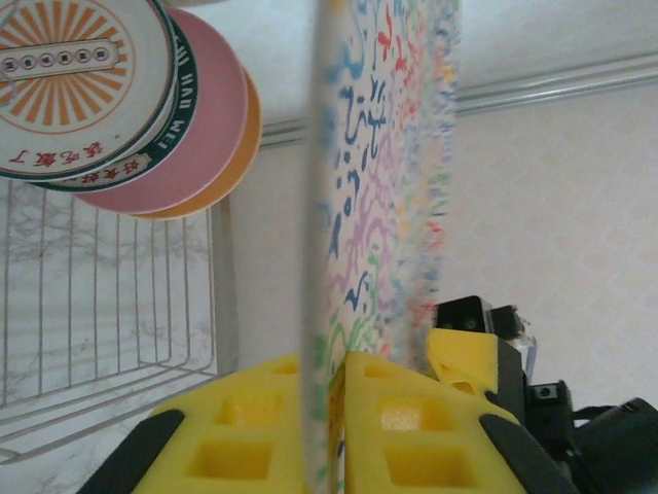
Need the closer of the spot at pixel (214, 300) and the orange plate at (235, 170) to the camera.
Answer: the orange plate at (235, 170)
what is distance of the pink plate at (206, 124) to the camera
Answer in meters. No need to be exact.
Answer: approximately 0.34 meters
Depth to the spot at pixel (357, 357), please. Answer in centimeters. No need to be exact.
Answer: approximately 8 centimeters
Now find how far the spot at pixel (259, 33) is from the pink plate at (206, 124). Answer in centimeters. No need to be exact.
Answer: approximately 21 centimeters
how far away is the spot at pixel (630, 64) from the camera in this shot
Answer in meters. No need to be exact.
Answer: approximately 0.60 meters
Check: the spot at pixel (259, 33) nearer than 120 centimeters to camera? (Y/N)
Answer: Y
